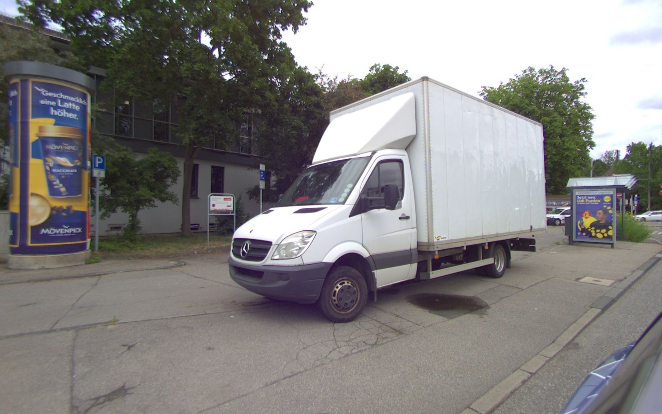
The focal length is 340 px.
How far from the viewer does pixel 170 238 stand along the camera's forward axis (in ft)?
46.3

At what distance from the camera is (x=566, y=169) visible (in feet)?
124

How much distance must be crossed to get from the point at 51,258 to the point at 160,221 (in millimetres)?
9770

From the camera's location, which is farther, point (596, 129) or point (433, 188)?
point (596, 129)

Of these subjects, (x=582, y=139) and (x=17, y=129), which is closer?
(x=17, y=129)

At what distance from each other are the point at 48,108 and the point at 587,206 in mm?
17556

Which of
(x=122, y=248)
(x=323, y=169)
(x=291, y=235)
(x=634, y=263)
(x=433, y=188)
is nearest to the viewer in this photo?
(x=291, y=235)

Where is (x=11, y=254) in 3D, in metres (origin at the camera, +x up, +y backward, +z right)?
(-1.04, -7.17, -6.60)

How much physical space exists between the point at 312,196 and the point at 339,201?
939 mm

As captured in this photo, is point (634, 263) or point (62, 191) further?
point (634, 263)

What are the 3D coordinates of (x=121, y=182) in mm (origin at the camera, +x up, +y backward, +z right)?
(653, -11465, -6857)

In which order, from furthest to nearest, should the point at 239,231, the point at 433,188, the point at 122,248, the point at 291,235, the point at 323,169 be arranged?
the point at 122,248 → the point at 323,169 → the point at 433,188 → the point at 239,231 → the point at 291,235

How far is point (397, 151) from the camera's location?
521cm

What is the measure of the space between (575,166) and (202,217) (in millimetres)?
37422

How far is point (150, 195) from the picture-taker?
12.2 m

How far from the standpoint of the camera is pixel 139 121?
52.2ft

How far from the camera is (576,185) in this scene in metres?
13.9

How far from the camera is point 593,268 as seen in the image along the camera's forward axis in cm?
825

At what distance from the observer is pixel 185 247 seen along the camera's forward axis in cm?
1192

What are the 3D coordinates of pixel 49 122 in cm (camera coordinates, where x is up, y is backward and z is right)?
(163, -725, -588)

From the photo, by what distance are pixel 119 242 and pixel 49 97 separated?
623 centimetres

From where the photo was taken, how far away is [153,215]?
16.5 metres

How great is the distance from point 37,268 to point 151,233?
9.17m
